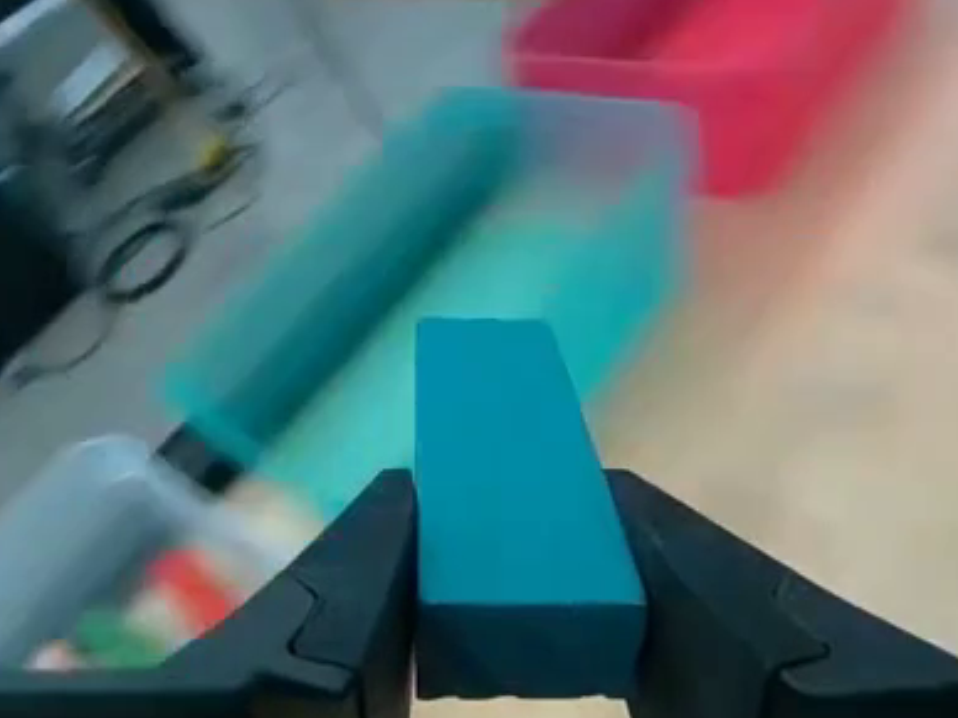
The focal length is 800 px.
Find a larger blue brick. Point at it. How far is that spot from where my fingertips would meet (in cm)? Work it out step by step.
Where the fingertips would meet: pixel (503, 520), depth ≈ 11.0 cm
Larger blue brick: pixel (529, 583), depth ≈ 8.3 cm
Forward = object depth - fingertip depth = 8.3 - 11.0 = -2.7 cm
Right of the fingertips ≈ 0.0 cm
Down from the fingertips ≈ 0.2 cm
Straight-line distance = sqrt(forward^2 + right^2 + down^2) = sqrt((-2.7)^2 + 0.0^2 + 0.2^2) = 2.7 cm
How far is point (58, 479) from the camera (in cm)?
27.9
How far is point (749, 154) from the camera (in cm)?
31.1
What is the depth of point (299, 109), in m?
2.415
